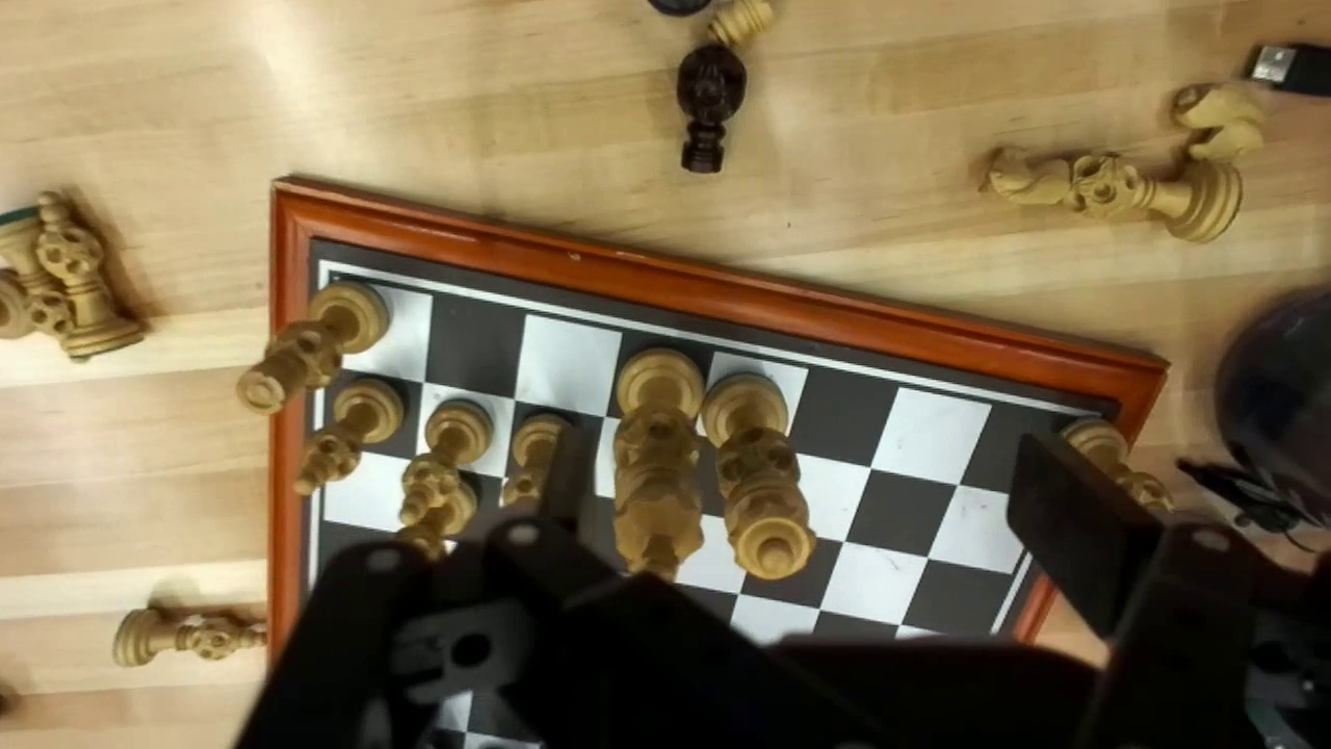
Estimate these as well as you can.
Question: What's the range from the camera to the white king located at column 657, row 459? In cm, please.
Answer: 24.7

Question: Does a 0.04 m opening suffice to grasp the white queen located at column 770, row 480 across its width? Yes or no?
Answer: Yes.

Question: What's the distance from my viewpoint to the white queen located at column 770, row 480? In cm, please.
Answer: 24.8

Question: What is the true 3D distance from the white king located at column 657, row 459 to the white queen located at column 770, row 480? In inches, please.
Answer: 1.5

